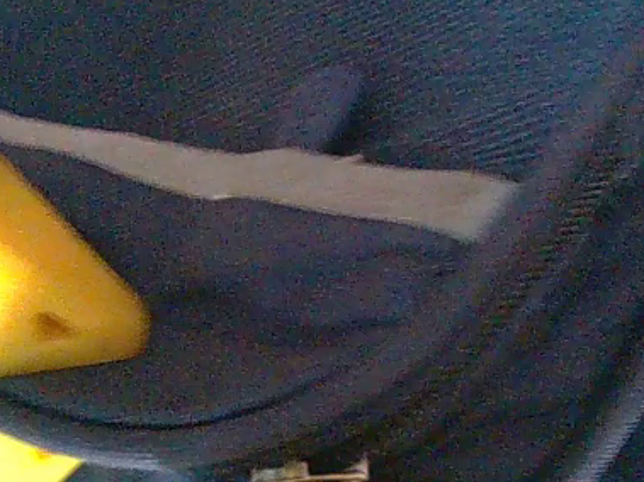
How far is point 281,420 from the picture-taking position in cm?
8.0

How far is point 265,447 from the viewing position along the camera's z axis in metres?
0.079

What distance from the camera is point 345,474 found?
85 millimetres

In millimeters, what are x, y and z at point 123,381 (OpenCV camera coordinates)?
(-26, 19, 88)

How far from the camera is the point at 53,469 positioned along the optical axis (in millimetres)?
92

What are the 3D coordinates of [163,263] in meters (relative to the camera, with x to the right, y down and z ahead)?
(-0.025, 0.004, 0.107)

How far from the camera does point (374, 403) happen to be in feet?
0.269

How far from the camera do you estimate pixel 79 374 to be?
8.9 centimetres

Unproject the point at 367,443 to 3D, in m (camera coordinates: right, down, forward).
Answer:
(0.006, 0.027, 0.087)

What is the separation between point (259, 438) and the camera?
0.079 meters

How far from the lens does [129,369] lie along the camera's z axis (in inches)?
3.56

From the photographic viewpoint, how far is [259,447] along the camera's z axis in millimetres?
79

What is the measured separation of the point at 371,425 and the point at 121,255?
51mm
